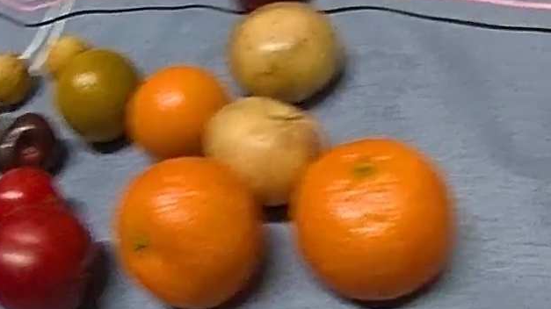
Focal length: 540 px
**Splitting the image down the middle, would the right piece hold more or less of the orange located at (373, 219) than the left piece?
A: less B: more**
B: more

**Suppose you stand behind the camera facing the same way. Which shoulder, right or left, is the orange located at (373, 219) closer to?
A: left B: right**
B: right

